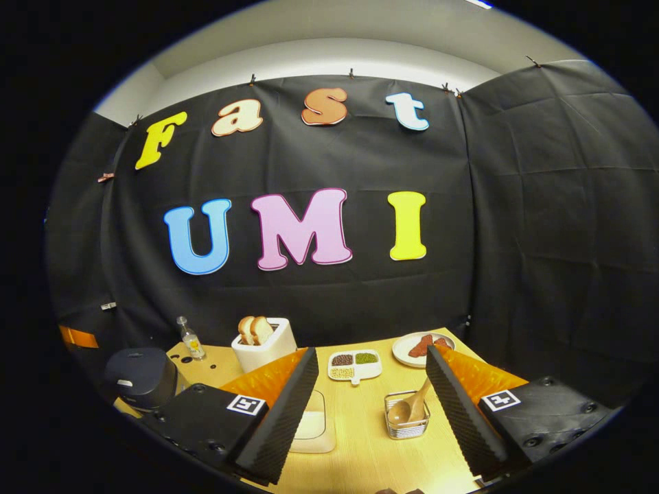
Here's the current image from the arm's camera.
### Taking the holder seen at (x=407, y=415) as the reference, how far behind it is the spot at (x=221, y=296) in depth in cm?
52.0

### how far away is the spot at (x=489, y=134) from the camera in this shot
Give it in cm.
78.1

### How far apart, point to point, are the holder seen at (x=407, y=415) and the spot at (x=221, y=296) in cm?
77.9

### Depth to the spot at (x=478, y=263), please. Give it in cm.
90.4

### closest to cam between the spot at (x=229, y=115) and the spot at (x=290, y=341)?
spot at (x=290, y=341)

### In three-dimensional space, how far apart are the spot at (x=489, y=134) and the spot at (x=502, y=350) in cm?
126.3

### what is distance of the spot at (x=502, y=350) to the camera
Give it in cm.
69.9

